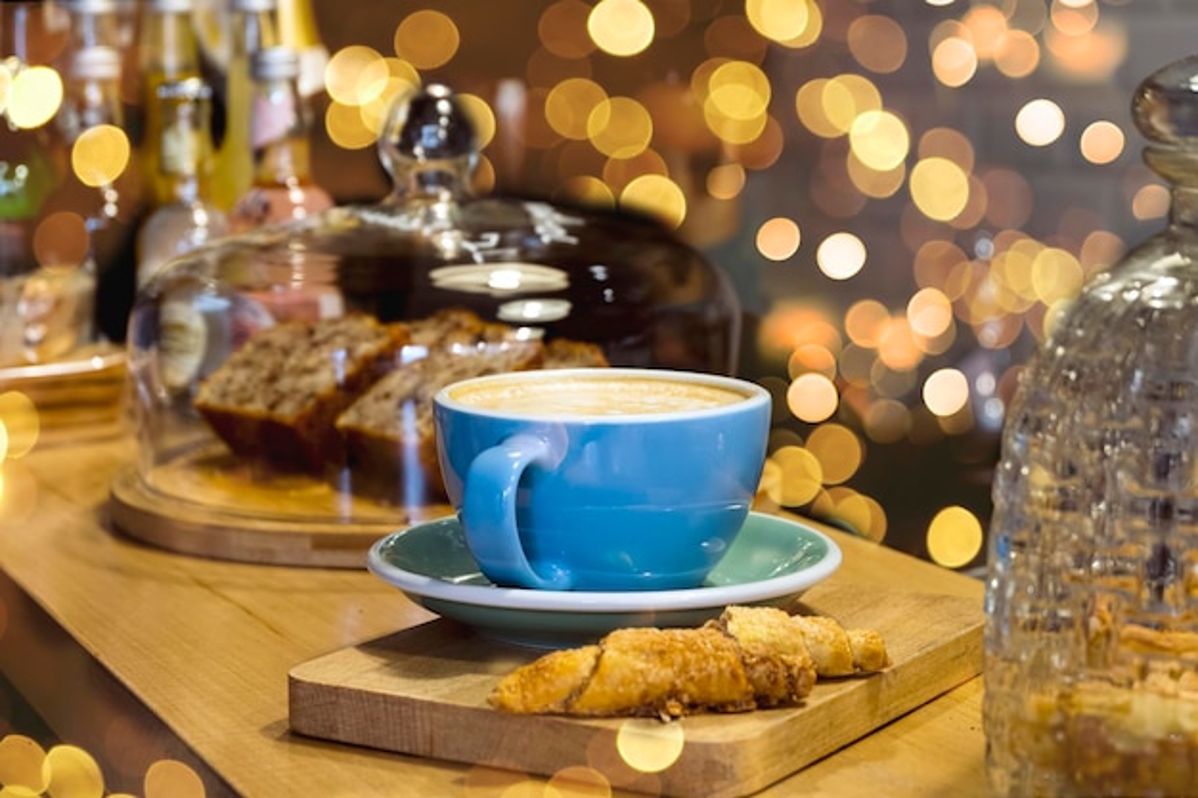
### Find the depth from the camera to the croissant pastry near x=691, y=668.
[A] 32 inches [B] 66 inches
[A]

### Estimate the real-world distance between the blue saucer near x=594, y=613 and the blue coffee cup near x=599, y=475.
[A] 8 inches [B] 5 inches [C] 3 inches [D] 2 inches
[D]

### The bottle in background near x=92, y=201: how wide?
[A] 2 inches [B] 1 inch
[A]

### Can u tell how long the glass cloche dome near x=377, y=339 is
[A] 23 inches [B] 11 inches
[B]

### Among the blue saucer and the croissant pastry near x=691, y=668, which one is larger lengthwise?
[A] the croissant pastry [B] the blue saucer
[B]

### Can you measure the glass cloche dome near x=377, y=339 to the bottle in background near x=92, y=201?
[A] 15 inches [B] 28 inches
[A]

